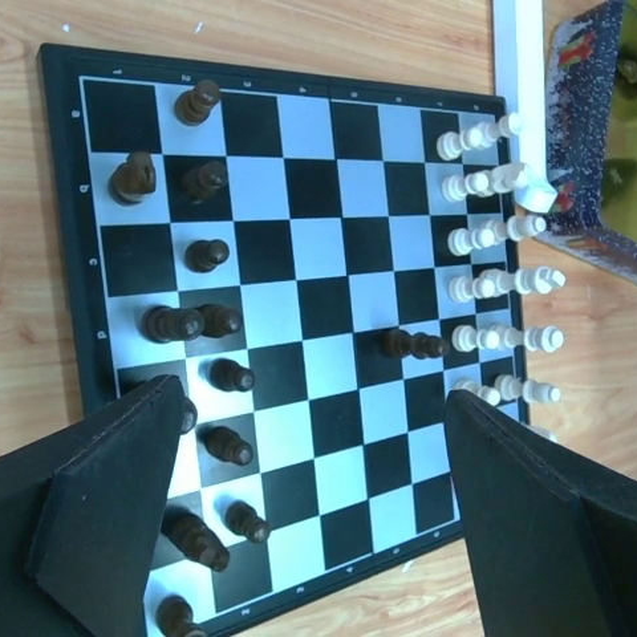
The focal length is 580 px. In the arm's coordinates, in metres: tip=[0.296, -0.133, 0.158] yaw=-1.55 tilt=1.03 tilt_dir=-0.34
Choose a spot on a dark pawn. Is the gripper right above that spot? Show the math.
Dark pawn: at (247, 524)
Going straight down, the gripper lands at: (157, 375)
Gap right in the image ≈ 0.036 m
Gap up in the image ≈ -0.067 m
Image right, in the arm's axes = (cos(yaw), sin(yaw)) = (cos(-1.55), sin(-1.55)) = (0.021, -1.000)
Image up, in the arm's axes = (-sin(yaw), cos(yaw)) = (1.000, 0.021)
Move = gap right × image right + gap up × image up = 0.036 × (0.021, -1.000) + (-0.067) × (1.000, 0.021) = (-0.066, -0.037) m
Goal = tip + move = (0.296, -0.133) + (-0.066, -0.037) = (0.230, -0.170) m
Length of the move = √((-0.066)² + (-0.037)²) = 0.076 m
Lined up (within 0.02 m)? 0.076 ≥ 0.02, so no
